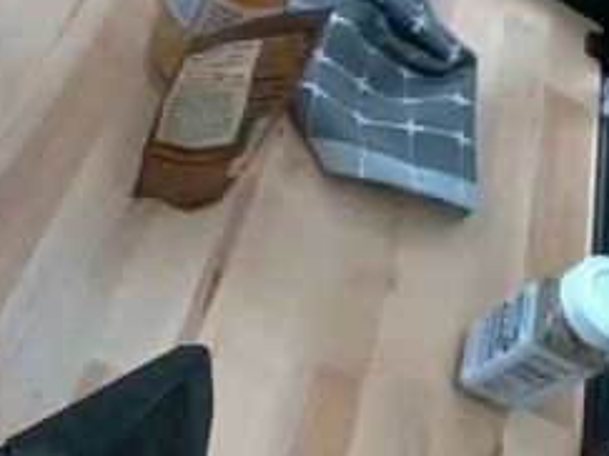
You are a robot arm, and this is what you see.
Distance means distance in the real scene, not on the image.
Prompt: Quick check: how far is the spot at (251, 442) from the spot at (394, 166)?
Response: 18.9 centimetres.

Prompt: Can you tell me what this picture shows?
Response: A wooden surface holds a brown pouch, a grey cloth with white lines, a clear container with a white cap and part of another container, with a dark shape at the lower left edge.

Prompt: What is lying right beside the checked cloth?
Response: A brown pouch with a pale label lies next to the cloth.

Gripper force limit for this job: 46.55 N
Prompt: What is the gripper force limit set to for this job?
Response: The gripper force limit is 46.55 N.

Prompt: How far back from the lens is the spot at (176, 414)?
Response: 9.1 centimetres.

Prompt: Calculate the distance from the spot at (129, 364) to the white-capped jar @ (550, 334).
Response: 20.0 centimetres.

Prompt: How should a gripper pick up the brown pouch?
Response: Grip it gently, since a soft pouch can crumple or spill if squeezed hard.

Prompt: If I'm looking through this camera, how far away is the spot at (394, 166)?
Response: 48.9 centimetres.

